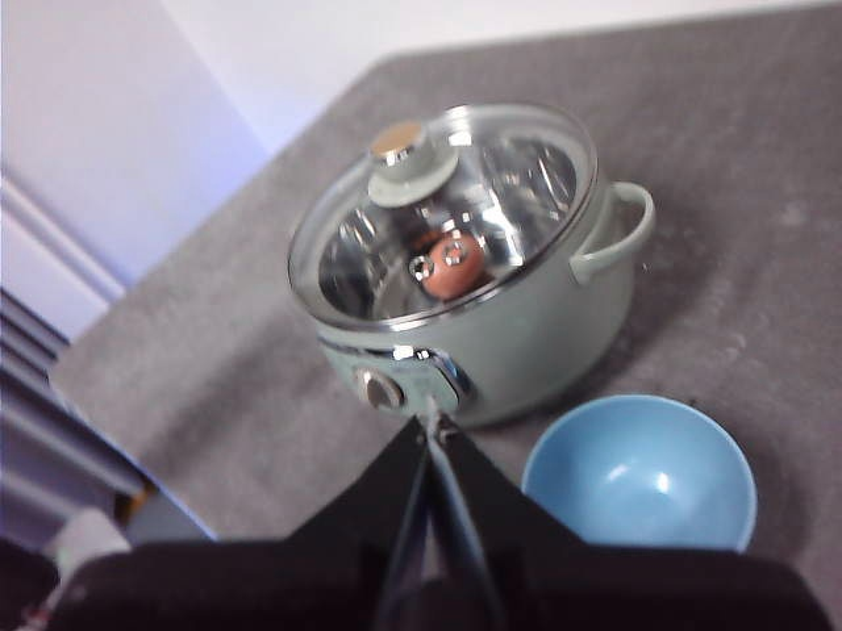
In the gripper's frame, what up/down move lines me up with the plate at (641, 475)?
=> It's 150 millimeters down in the gripper's frame.
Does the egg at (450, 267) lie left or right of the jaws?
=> Right for the egg at (450, 267).
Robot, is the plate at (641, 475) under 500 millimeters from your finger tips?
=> Yep.
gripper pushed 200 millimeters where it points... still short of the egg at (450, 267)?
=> Yep.
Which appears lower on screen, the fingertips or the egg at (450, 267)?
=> The fingertips are lower in the picture.
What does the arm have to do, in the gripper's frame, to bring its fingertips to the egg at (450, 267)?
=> Move 16 millimeters right, 62 millimeters down and 330 millimeters forward.
